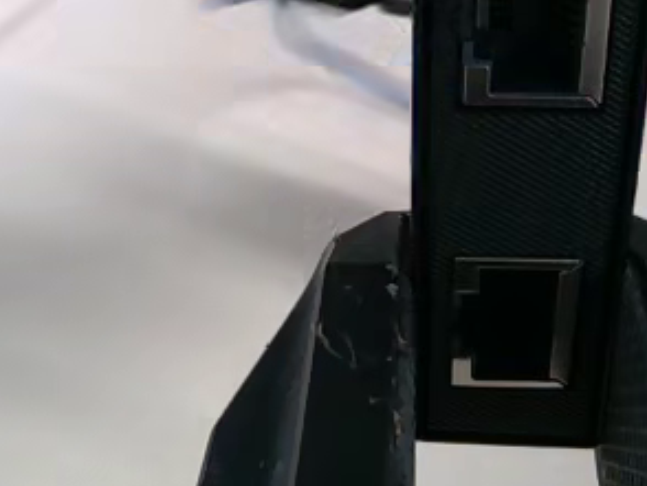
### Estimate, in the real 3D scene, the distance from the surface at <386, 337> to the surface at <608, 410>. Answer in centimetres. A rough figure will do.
roughly 3 cm

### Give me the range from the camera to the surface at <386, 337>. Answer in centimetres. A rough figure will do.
roughly 7 cm

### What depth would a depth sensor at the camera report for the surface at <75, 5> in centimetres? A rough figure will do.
roughly 44 cm

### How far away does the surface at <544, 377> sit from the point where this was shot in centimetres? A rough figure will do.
roughly 9 cm

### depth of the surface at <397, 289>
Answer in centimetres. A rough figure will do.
roughly 8 cm

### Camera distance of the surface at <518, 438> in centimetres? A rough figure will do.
roughly 9 cm

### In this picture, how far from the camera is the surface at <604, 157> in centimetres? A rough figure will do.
roughly 8 cm

